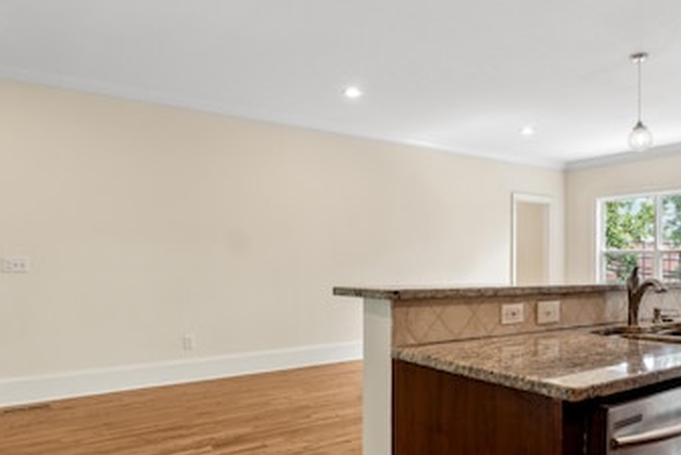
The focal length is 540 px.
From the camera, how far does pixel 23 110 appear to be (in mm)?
4801

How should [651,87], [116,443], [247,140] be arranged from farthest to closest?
[247,140], [651,87], [116,443]

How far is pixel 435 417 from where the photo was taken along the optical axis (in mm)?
1382

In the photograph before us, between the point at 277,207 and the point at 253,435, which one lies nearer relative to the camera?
the point at 253,435

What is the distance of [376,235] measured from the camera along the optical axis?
642 cm

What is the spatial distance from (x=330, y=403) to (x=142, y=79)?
3089mm

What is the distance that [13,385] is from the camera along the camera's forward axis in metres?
4.55

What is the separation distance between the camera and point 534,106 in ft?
17.1

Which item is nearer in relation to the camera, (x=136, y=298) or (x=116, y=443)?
(x=116, y=443)

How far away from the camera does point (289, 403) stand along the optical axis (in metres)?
4.32

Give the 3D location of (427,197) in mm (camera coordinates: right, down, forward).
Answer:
(1138, -368, 6845)

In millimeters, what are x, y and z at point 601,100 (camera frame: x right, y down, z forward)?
(2455, -1186, 4896)

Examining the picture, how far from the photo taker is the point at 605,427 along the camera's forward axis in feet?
3.47

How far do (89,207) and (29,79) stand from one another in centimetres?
106

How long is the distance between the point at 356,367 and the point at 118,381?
2245mm

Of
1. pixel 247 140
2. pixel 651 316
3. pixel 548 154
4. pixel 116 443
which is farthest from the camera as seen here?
pixel 548 154

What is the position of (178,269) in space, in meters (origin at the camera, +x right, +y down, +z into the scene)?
(-1.45, 0.42, 5.27)

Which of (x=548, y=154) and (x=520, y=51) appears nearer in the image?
(x=520, y=51)

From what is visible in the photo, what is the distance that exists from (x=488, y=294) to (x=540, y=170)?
674 centimetres

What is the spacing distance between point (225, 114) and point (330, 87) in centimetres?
121

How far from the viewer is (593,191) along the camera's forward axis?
764 cm

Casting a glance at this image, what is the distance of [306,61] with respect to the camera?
4330 millimetres

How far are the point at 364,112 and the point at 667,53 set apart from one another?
9.30 feet
